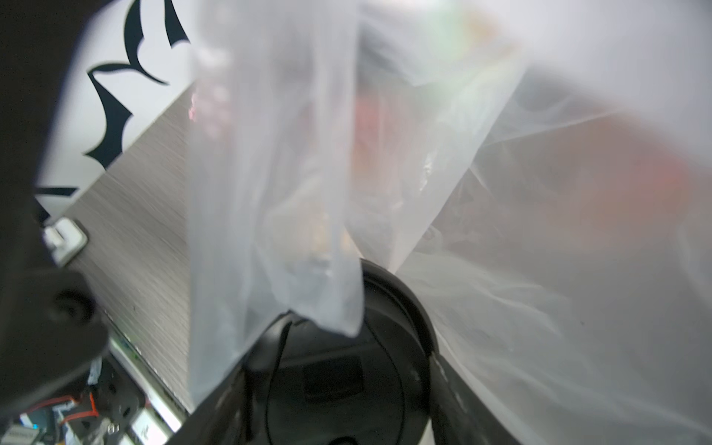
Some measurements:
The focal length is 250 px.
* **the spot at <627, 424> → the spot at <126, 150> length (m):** 0.778
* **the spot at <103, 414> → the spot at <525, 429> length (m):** 0.483
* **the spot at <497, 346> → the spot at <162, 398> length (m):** 0.405
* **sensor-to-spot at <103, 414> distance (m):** 0.306
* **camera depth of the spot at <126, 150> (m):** 0.462
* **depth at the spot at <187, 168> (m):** 0.428
